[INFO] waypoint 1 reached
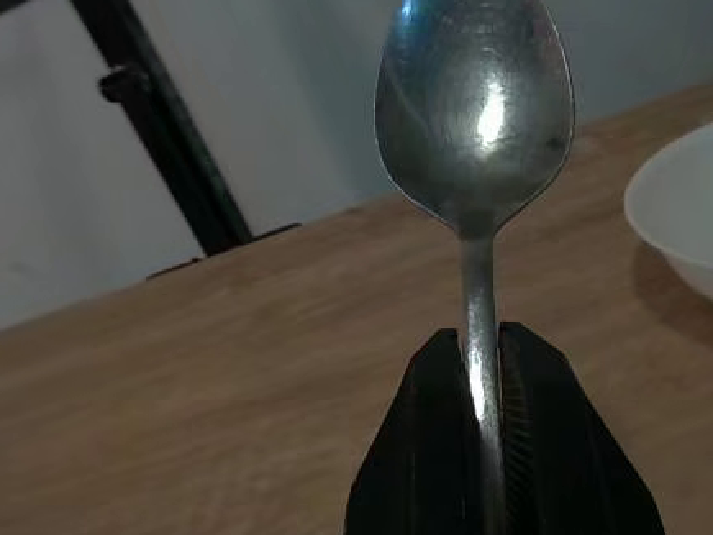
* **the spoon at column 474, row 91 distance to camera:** 4.6in
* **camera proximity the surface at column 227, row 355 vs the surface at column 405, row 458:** The surface at column 405, row 458
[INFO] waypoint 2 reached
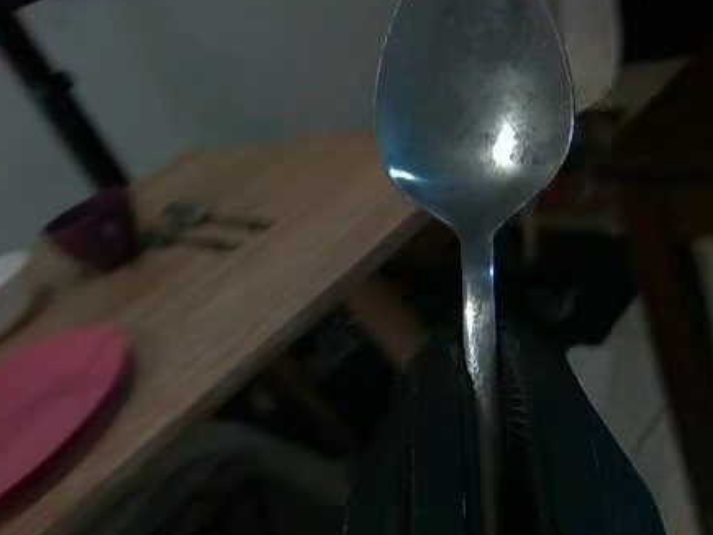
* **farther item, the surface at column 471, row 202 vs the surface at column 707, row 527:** The surface at column 707, row 527
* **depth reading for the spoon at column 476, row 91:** 4.7in
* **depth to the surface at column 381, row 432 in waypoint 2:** 3.0in
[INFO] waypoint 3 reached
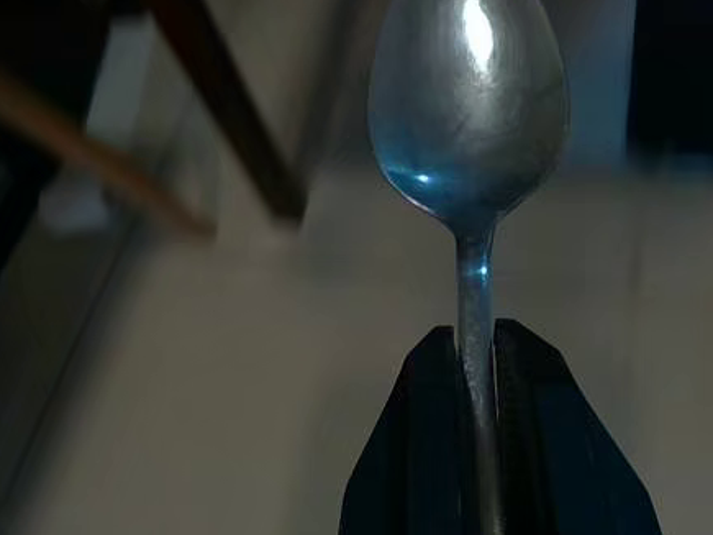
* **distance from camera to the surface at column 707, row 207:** 34.2in
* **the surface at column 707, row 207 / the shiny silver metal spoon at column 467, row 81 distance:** 34.8in
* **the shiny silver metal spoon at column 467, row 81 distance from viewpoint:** 4.5in
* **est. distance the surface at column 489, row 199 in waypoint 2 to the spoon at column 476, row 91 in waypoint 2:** 0.8in
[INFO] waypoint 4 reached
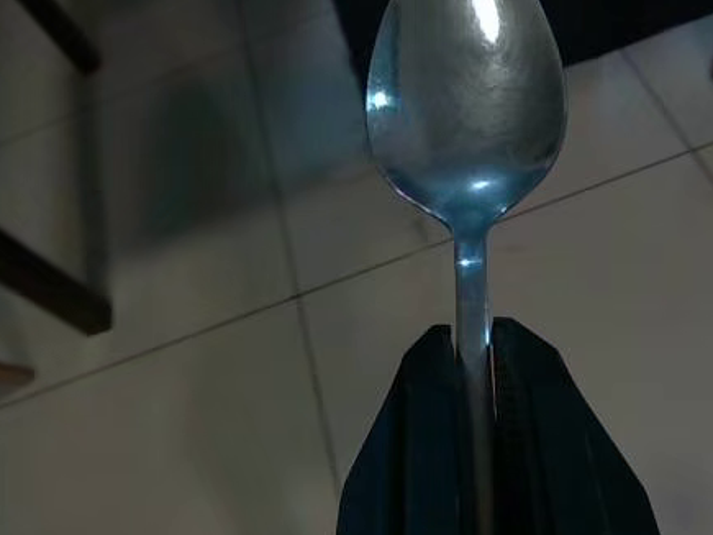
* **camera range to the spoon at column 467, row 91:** 4.5in
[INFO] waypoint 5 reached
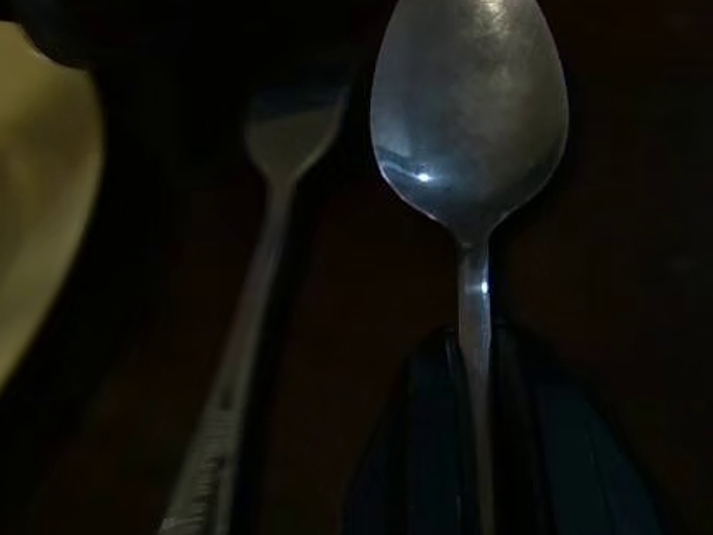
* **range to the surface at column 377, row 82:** 4.9in
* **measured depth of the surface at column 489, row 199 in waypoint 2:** 4.5in
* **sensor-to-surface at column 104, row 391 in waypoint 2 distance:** 17.0in
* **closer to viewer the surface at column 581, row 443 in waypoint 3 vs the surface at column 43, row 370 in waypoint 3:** The surface at column 581, row 443 in waypoint 3
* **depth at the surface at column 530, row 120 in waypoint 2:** 4.6in
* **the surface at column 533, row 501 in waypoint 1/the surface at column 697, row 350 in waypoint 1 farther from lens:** The surface at column 697, row 350 in waypoint 1
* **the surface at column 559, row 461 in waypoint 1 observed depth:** 2.8in
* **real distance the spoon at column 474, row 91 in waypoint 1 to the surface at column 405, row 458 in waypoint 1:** 2.8in
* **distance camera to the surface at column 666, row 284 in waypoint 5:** 4.2in
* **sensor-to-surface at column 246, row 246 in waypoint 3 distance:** 38.4in
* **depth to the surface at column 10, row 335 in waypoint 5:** 5.0in
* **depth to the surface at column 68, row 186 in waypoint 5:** 5.7in
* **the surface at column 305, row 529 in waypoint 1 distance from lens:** 11.5in
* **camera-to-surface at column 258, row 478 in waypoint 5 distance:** 4.2in
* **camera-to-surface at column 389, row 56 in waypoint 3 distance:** 4.9in
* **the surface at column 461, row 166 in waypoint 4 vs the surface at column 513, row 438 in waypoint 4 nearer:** The surface at column 513, row 438 in waypoint 4
